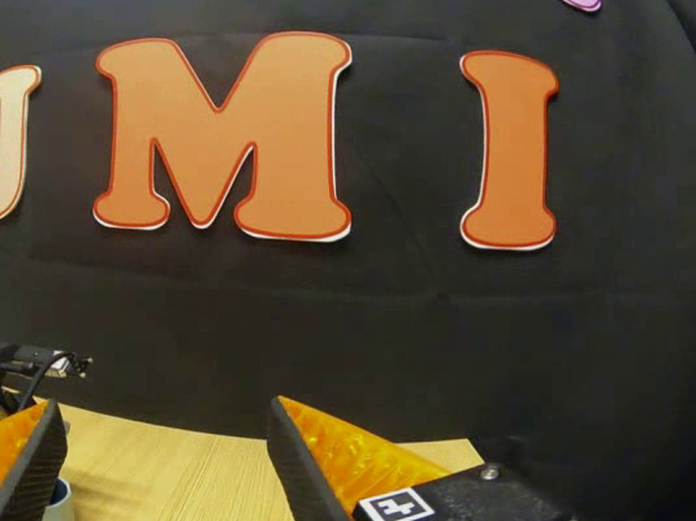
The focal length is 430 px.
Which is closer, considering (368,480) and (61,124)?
(368,480)

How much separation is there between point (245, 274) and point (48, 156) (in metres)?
0.380

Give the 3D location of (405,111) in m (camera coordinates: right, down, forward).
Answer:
(0.089, -0.211, 0.513)

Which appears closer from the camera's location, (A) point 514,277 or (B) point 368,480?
(B) point 368,480

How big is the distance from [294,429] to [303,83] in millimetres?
491

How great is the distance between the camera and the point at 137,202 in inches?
20.50

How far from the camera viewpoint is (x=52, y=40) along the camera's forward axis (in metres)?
0.468

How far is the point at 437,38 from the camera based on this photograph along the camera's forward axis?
501mm

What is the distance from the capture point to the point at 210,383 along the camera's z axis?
58.9 centimetres

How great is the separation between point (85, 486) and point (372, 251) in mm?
528

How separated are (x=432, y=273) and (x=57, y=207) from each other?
1.864 ft

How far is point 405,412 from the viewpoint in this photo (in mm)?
611

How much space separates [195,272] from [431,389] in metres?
0.406

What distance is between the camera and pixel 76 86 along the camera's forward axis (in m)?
0.484

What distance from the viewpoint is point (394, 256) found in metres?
0.550

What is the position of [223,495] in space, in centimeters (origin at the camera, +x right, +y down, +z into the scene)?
(-12.7, 36.8, 47.1)

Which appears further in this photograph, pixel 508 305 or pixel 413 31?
pixel 508 305

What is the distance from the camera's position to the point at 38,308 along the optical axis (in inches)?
21.62

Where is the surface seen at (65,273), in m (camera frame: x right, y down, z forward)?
(-0.435, 0.031, 0.540)

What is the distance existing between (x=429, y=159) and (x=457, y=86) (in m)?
0.122

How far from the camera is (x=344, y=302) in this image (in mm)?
563
